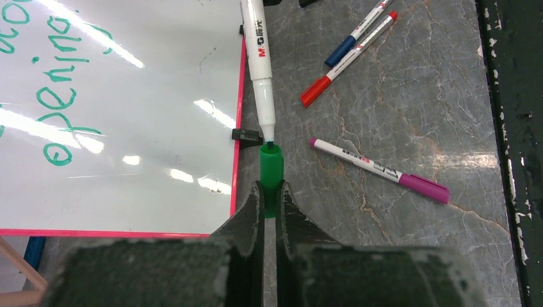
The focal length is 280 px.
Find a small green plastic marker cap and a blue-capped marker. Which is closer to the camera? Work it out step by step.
Small green plastic marker cap: pixel (271, 173), depth ≈ 13.5 cm
Blue-capped marker: pixel (355, 35), depth ≈ 31.5 cm
Comparison: 13.5 < 31.5
Closer to the camera: small green plastic marker cap
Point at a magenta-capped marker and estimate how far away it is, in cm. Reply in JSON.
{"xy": [378, 169], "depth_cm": 26.3}
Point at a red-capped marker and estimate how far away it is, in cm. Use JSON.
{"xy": [346, 61], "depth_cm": 31.2}
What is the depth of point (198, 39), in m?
0.351
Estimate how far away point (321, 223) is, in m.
0.283
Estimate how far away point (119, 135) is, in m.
0.294
